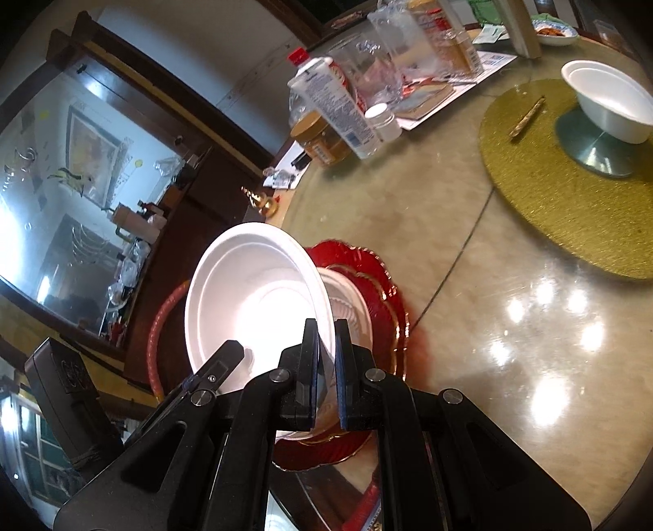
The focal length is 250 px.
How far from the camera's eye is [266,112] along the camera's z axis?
148.3 cm

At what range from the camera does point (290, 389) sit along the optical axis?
77 millimetres

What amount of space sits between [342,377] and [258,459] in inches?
1.69

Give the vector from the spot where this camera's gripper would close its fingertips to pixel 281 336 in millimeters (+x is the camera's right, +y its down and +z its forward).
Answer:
(-31, 13, 42)

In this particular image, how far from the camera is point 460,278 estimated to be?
8.23 inches

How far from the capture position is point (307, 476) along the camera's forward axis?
0.621 ft

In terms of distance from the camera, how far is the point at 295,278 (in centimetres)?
16.7

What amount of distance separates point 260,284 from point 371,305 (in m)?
0.083

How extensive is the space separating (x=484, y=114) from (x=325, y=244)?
0.280 m

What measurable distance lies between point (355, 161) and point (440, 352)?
12.82 inches

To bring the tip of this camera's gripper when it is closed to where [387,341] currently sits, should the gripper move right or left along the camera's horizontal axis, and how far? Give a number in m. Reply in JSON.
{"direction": "right", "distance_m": 0.043}

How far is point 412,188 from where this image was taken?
29.4 cm

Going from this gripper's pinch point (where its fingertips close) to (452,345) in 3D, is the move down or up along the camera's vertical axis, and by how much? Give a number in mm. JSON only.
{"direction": "down", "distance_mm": 31}

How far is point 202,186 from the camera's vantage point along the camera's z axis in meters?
1.158

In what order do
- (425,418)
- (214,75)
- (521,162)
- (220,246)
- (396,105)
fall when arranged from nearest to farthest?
(425,418) < (220,246) < (521,162) < (396,105) < (214,75)

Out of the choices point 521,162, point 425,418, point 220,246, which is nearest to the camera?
point 425,418

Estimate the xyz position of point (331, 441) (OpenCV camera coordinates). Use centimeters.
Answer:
(0.6, 12.3, 14.6)

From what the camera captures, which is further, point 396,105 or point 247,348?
point 396,105

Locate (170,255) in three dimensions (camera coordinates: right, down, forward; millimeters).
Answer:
(-675, -51, 970)

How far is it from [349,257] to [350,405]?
0.149 m

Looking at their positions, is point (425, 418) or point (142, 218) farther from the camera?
point (142, 218)

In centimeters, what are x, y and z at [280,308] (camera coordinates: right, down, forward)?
(-3.0, 3.0, 17.6)

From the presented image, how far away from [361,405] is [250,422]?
0.034m

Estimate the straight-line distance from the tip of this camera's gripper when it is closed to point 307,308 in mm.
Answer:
39

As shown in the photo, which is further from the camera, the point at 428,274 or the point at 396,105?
the point at 396,105

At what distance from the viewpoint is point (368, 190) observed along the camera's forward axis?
0.344 m

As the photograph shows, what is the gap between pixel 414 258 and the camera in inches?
9.90
